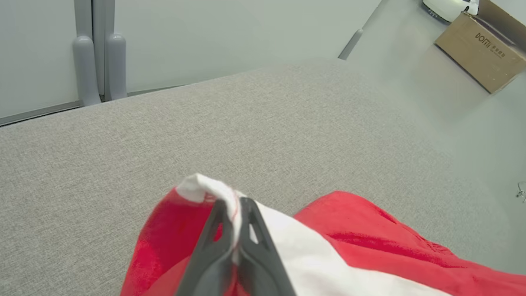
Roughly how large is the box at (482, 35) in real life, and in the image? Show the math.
Real size ≈ 58.1 cm
Opposite edges: (460, 15), (522, 71)
Apparent size = √((522 − 460)² + (71 − 15)²) = 84 px
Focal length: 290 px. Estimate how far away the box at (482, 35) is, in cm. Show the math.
Depth = focal length × real size / apparent size = 290 × 58.1 / 84 = 200.6 cm
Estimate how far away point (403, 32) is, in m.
2.290
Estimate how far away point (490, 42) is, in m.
1.898
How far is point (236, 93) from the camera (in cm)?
41.4
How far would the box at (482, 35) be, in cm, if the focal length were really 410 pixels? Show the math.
Depth = focal length × real size / apparent size = 410 × 58.1 / 84 = 283.6 cm
